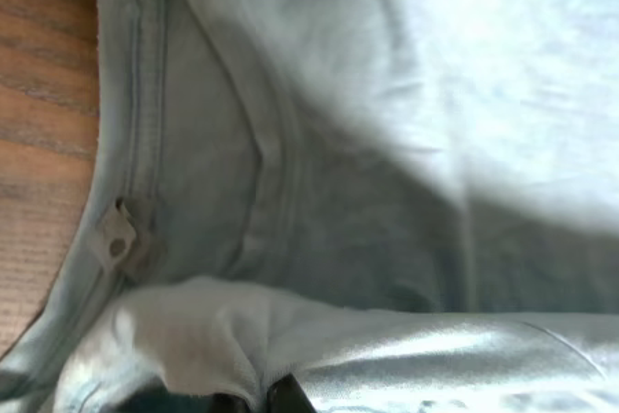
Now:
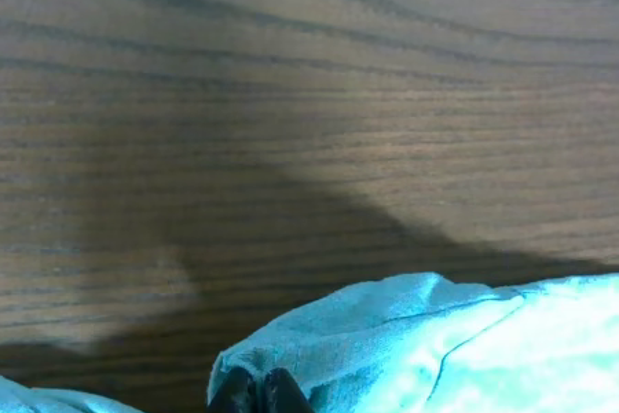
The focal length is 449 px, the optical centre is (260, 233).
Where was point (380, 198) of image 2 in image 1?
out of view
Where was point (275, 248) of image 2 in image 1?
out of view
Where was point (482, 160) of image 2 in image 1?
out of view
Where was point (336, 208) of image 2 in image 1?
out of view
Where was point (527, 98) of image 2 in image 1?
out of view
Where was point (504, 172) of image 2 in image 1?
out of view
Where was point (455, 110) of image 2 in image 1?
out of view
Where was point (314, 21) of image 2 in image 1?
out of view
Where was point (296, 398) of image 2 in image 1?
on the gripper
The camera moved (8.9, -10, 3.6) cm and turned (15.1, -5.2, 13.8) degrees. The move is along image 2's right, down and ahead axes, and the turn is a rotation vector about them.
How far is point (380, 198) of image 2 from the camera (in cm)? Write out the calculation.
In image 1: out of view, so can't triangulate
Depth by eye: about 17.5 cm
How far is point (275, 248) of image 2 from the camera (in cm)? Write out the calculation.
In image 1: out of view, so can't triangulate
Depth by eye: about 16.4 cm
